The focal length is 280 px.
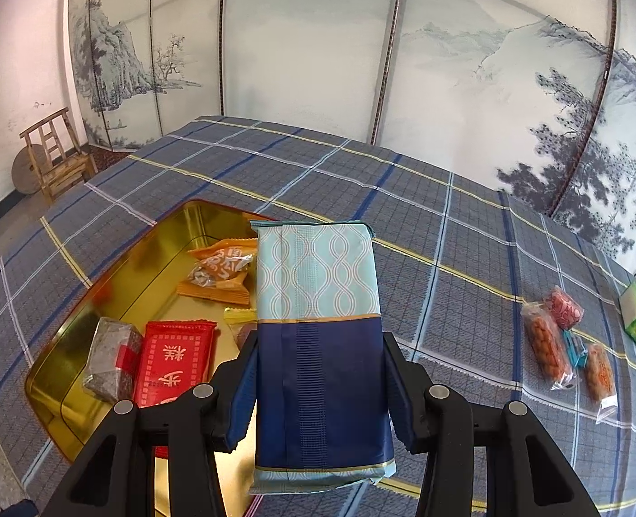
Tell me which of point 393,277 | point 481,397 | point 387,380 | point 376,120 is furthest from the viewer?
point 376,120

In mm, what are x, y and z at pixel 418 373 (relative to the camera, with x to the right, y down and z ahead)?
(34, 38, 84)

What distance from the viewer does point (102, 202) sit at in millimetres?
325

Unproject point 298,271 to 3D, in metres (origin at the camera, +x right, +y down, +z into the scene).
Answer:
(-0.008, 0.006, 0.119)

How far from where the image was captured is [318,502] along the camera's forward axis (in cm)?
12.3

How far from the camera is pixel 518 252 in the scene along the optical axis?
30.9cm

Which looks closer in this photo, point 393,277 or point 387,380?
point 387,380

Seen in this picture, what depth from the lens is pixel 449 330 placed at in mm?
225

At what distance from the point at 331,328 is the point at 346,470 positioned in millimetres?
57

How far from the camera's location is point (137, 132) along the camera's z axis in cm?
109.4

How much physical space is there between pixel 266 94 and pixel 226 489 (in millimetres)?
833

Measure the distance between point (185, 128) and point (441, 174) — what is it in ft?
1.835

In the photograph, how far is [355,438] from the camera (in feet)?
0.279

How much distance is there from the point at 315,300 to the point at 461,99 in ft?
2.015

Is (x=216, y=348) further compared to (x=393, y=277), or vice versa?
(x=393, y=277)

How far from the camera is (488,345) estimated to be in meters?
0.214

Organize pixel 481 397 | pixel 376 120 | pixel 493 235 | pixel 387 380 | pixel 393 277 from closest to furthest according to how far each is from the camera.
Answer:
pixel 387 380 < pixel 481 397 < pixel 393 277 < pixel 493 235 < pixel 376 120

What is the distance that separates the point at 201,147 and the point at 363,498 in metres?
0.552

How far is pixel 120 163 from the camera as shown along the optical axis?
41.8cm

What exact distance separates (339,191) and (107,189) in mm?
373

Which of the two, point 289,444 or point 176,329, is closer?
point 289,444

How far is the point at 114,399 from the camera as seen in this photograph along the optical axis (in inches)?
5.10

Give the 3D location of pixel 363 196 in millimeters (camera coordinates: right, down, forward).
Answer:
(61, -84, 365)
